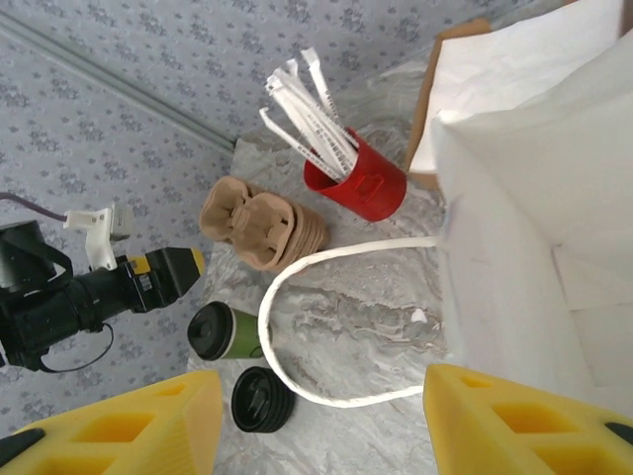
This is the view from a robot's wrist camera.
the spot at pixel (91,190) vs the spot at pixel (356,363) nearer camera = spot at pixel (356,363)
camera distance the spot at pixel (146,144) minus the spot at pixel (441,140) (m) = 0.641
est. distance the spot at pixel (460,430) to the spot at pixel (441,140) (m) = 0.172
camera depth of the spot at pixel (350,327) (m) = 0.546
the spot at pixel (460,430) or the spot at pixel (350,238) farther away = spot at pixel (350,238)
